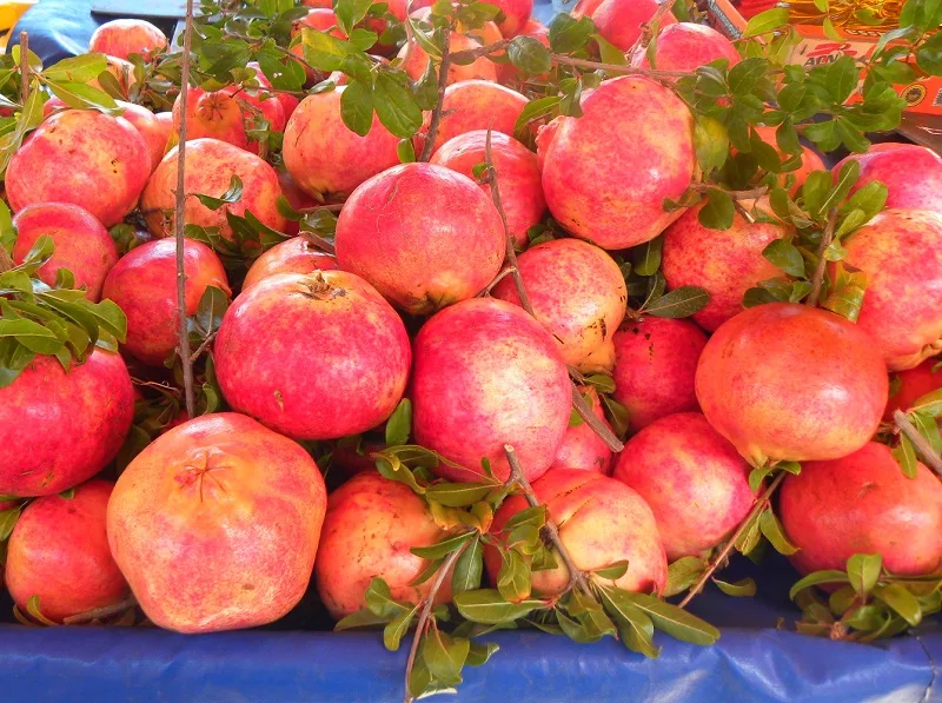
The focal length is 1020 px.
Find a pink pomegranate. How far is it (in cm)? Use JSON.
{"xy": [488, 390], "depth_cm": 47.6}
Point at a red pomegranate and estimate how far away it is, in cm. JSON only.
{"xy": [312, 356], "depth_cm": 45.5}
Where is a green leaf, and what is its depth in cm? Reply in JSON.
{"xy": [675, 619], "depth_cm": 45.3}
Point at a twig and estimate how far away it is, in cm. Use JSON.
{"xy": [528, 306], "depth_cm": 53.9}
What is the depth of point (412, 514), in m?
0.486
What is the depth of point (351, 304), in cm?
47.1
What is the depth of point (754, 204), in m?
0.548
